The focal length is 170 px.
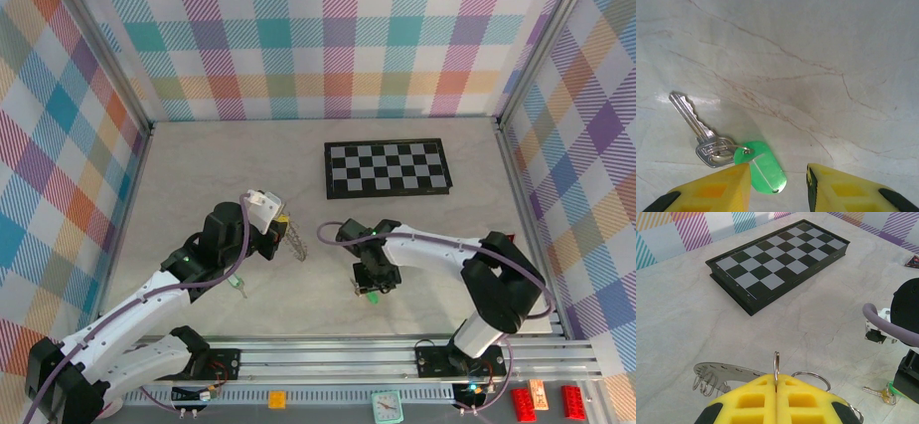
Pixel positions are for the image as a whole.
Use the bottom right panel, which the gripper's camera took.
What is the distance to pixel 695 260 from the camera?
0.487 meters

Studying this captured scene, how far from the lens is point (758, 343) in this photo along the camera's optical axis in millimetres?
337

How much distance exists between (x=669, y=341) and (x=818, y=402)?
13.79 inches

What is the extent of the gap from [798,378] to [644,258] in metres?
0.505

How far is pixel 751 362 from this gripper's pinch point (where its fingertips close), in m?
0.230

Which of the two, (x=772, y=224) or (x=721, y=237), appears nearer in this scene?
(x=721, y=237)

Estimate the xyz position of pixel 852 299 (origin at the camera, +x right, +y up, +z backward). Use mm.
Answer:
(184, 45, -412)

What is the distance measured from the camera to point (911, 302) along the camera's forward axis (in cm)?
14.4

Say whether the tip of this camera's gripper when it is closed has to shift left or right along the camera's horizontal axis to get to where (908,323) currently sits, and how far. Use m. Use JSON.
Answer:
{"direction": "right", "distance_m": 0.114}

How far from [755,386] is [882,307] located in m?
0.417

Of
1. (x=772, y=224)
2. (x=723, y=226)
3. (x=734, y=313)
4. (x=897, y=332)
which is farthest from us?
(x=772, y=224)

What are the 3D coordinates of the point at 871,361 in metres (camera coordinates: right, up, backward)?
(0.179, -0.079, -0.320)

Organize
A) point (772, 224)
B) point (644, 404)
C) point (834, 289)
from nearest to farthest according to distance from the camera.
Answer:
point (644, 404) < point (834, 289) < point (772, 224)

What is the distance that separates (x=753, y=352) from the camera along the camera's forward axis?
1.067 feet

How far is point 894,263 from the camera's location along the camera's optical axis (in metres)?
0.502

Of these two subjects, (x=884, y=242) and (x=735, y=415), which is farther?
(x=884, y=242)

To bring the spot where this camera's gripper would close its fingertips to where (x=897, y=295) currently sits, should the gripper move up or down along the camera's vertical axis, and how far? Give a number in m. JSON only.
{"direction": "up", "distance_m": 0.057}

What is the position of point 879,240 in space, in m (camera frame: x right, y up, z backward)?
(0.349, 0.263, -0.577)

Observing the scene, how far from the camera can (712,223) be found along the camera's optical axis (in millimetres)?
527

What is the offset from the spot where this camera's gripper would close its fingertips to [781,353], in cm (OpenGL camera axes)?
(1.1, -3.0, -23.3)

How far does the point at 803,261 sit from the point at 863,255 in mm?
224

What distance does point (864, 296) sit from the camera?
0.420 m

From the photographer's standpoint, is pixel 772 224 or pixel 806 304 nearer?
pixel 806 304

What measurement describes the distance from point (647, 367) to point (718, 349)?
125mm

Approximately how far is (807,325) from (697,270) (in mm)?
327

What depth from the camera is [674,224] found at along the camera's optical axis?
0.465 m

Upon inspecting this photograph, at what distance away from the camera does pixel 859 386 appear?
292 millimetres
